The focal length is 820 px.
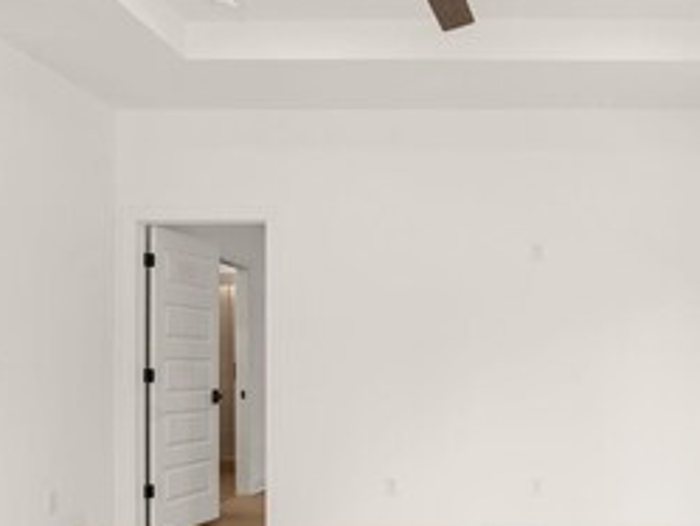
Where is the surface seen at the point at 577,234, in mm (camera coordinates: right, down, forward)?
(1475, -186, 5144)

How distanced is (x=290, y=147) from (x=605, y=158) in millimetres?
2042

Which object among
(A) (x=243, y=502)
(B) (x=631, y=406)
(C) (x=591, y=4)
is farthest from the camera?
(A) (x=243, y=502)

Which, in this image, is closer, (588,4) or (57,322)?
(588,4)

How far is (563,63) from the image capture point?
14.6ft

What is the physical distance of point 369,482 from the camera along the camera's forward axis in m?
5.28

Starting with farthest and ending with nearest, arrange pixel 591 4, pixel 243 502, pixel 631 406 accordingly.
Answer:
pixel 243 502, pixel 631 406, pixel 591 4

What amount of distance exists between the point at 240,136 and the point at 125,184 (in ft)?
2.68

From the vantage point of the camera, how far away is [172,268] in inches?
238

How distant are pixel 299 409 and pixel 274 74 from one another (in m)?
2.05

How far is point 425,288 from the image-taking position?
535cm

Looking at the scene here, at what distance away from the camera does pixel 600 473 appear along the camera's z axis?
16.1ft

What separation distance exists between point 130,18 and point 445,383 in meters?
2.63

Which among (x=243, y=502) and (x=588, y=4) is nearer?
(x=588, y=4)

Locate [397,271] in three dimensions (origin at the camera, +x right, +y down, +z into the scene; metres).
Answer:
(0.34, 0.07, 5.41)

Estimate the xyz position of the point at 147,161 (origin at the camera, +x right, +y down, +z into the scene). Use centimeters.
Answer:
(-123, -62, 589)

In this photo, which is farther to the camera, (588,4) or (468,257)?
(468,257)

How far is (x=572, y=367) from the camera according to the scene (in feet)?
16.6

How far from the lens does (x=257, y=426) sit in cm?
822

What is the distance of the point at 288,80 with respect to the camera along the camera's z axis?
201 inches

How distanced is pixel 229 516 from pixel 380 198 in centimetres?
296

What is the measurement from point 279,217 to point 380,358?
113cm

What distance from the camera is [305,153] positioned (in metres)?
5.63
